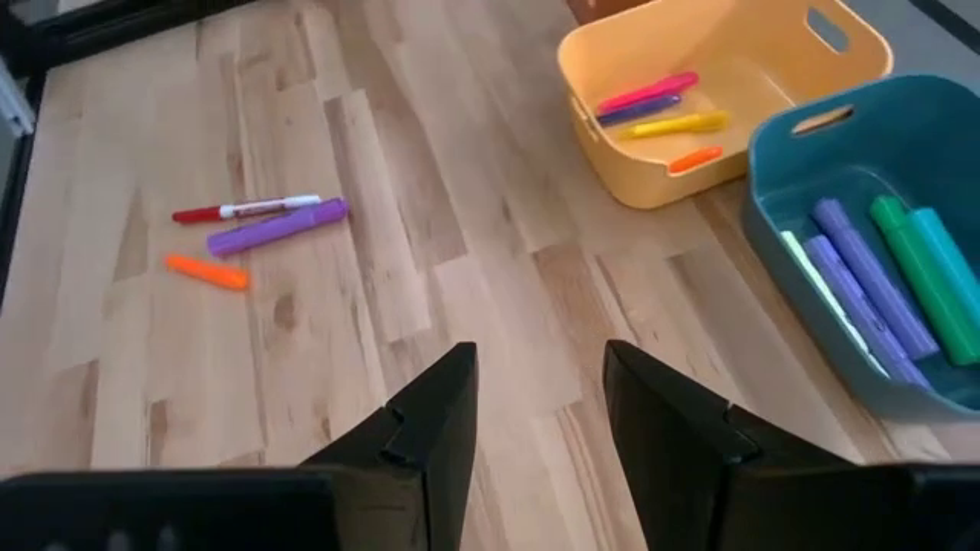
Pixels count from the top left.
Which side of the purple marker at (250, 236) do I nudge, right or left, so it ends up farther from the middle of the image? Answer in JSON.
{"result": "right"}
Suppose the robot wants the teal bin at (882, 138) to leave its view as fast as possible. Should it rotate the camera left or right? Answer in JSON.
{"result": "left"}
Suppose the arm on whichever side of the frame is closer handles the yellow bin at (760, 55). Is that the left-side arm? Answer in JSON.
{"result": "no"}
Of right or left, which half of the picture contains the part of the yellow bin at (760, 55)? Answer in JSON.
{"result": "right"}
